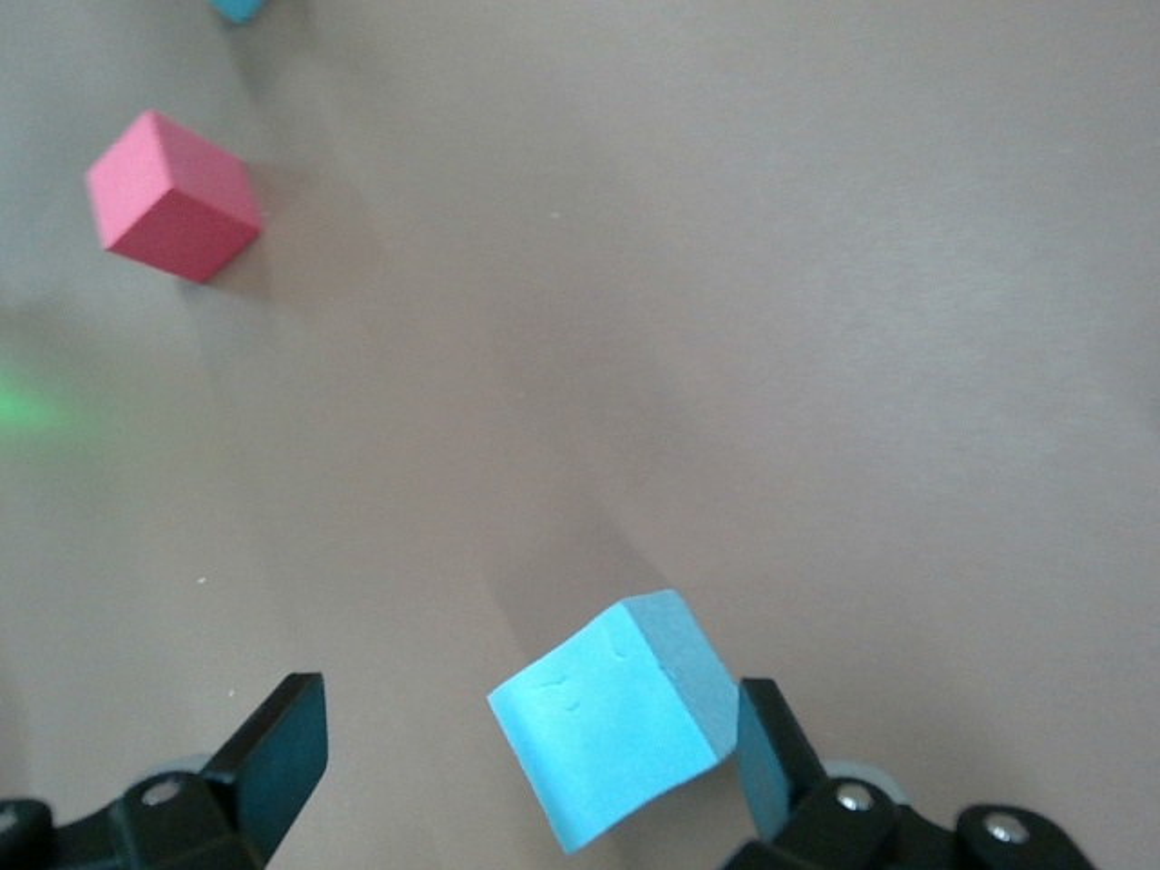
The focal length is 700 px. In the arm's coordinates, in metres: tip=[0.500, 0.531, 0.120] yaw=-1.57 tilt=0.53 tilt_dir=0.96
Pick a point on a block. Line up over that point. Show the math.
Block: at (174, 207)
Spot straight below the gripper: (642, 655)
Offset right in the picture ~ -0.267 m
Offset up in the picture ~ 0.225 m
Picture right, in the arm's axes = (cos(yaw), sin(yaw)) = (cos(-1.57), sin(-1.57)) = (0.001, -1.000)
Picture up, in the arm's axes = (-sin(yaw), cos(yaw)) = (1.000, 0.001)
Move = offset right * picture right + offset up * picture up = -0.267 * (0.001, -1.000) + 0.225 * (1.000, 0.001) = (0.225, 0.267) m
Target = tip + move = (0.500, 0.531) + (0.225, 0.267) = (0.725, 0.798) m
Length of the move = sqrt(0.225**2 + 0.267**2) = 0.349 m
Already lined up (within 0.02 m)? 0.349 >= 0.02, so no
